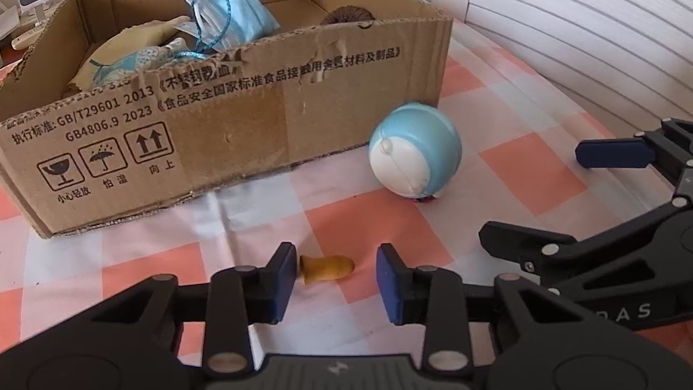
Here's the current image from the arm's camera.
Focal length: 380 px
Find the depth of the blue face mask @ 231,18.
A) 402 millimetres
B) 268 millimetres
B)
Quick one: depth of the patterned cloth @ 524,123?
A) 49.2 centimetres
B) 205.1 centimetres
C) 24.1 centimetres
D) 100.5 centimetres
C)
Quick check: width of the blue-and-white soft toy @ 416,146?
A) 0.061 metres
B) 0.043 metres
B)
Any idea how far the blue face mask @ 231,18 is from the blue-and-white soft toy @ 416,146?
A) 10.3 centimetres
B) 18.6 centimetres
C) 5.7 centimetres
B)
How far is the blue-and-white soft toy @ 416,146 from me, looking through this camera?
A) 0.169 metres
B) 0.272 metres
A)
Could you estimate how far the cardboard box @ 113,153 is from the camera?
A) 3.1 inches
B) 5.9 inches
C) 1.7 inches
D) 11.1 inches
B)
